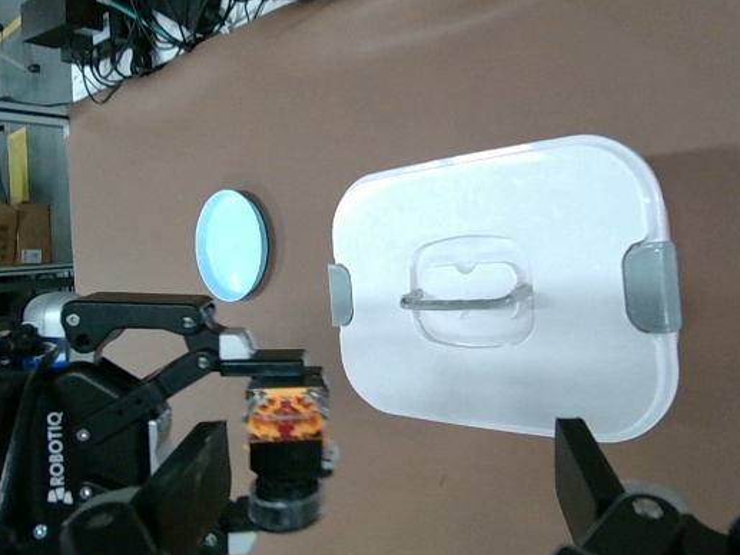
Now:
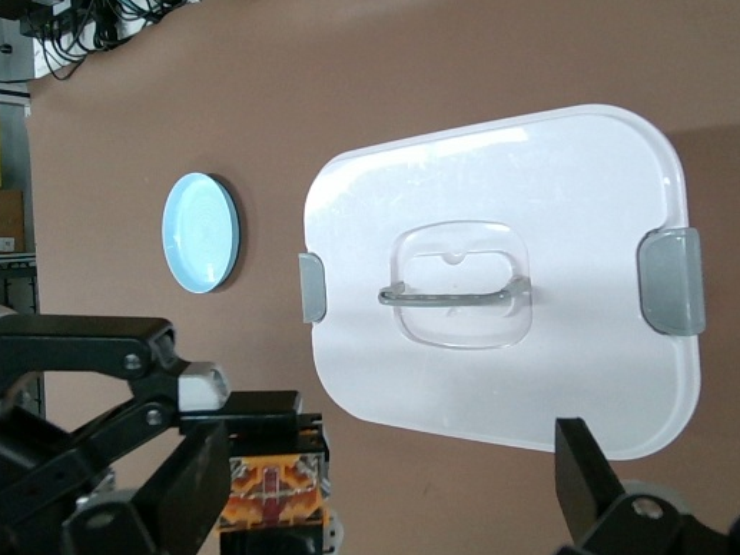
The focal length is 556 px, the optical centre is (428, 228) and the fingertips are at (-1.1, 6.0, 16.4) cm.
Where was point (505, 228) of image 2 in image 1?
[511, 241]
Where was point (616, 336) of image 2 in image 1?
[605, 335]
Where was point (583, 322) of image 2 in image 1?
[577, 323]
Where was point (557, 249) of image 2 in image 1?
[555, 260]
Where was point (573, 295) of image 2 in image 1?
[569, 300]
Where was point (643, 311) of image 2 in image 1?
[628, 312]
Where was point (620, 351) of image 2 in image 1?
[608, 347]
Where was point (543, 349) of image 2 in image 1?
[542, 347]
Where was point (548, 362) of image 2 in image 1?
[547, 358]
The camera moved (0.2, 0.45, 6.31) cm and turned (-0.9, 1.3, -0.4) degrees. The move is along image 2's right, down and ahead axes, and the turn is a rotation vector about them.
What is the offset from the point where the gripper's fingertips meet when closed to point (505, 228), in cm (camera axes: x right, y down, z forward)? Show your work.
Same point in image 1: (511, 241)
Lens distortion: small
With the camera's turn undone = (511, 241) rotated by (0.9, -1.3, 0.4) degrees = (498, 233)
Shift in x = 498 - 505 = -7 px, too small to triangulate
Estimated depth ≈ 40.0 cm
Right of the camera = (x - centre x) * depth / focal length = (505 - 428) * 40.0 / 556 = 5.5 cm
Down from the camera = (y - centre y) * depth / focal length = (228 - 228) * 40.0 / 556 = 0.0 cm
From the fingertips = (right, down, depth) - fingertips = (5.5, 0.0, 40.0) - (-1.1, 6.0, 16.4) = (6.6, -6.0, 23.6) cm
Between the fingers? no
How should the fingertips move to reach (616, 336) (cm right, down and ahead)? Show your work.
Same point in image 1: (605, 335)
Lens distortion: small
With the camera's turn undone = (605, 335) rotated by (0.9, -1.3, 0.4) degrees = (590, 326)
Shift in x = 590 - 616 = -26 px
Pixels from centre = 590 - 428 = 162 px
Depth = (focal length * move right - pixels from centre * move ahead) / shift = (556 * 0.2 - 162 * 6.31) / (-26) = (111.2 - 1022.22) / (-26) = -911.02 / (-26) = 35.0 cm
Right of the camera = (x - centre x) * depth / focal length = (616 - 428) * 35.0 / 556 = 11.8 cm
Down from the camera = (y - centre y) * depth / focal length = (336 - 228) * 35.0 / 556 = 6.8 cm
From the fingertips = (right, down, depth) - fingertips = (11.8, 6.8, 35.0) - (-1.1, 6.0, 16.4) = (12.9, 0.8, 18.6) cm
Between the fingers? no
